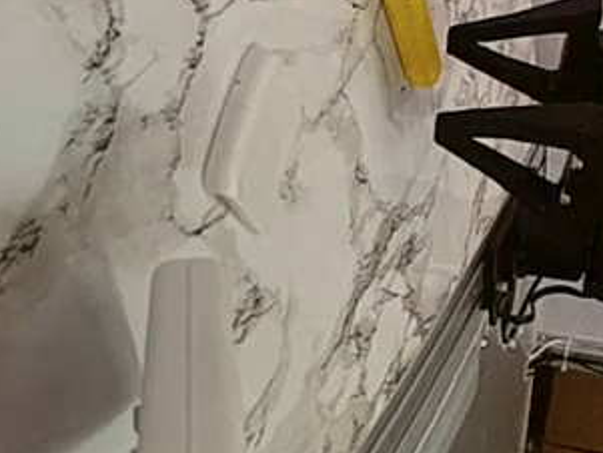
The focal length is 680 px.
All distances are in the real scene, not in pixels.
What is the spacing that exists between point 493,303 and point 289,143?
0.346 m

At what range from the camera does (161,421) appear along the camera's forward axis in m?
0.100

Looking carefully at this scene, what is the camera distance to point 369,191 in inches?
11.44

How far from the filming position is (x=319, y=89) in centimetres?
24.2

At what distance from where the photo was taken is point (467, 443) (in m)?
0.541

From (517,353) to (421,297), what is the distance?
40.1cm

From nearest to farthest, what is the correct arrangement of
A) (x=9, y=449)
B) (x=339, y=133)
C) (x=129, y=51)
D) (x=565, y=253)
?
(x=9, y=449) → (x=129, y=51) → (x=339, y=133) → (x=565, y=253)

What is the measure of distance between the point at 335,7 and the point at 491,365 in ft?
1.393

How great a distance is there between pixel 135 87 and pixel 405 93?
19.0 cm

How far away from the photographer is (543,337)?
0.846 m

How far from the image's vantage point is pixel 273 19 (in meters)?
0.210

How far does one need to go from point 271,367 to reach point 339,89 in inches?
4.22

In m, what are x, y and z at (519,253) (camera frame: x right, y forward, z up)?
(0.185, 0.557, -0.020)

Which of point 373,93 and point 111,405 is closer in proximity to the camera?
point 111,405

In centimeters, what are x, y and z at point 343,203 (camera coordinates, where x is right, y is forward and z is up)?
(1.7, 26.7, 0.9)

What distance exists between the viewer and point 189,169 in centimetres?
17.9

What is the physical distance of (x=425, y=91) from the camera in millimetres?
349

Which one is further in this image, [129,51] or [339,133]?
[339,133]

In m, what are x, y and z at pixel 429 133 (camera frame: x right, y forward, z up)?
(0.069, 0.360, 0.050)

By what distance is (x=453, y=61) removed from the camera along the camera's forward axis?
0.395 m

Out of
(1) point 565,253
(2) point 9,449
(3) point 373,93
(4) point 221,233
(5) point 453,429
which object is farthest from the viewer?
(1) point 565,253
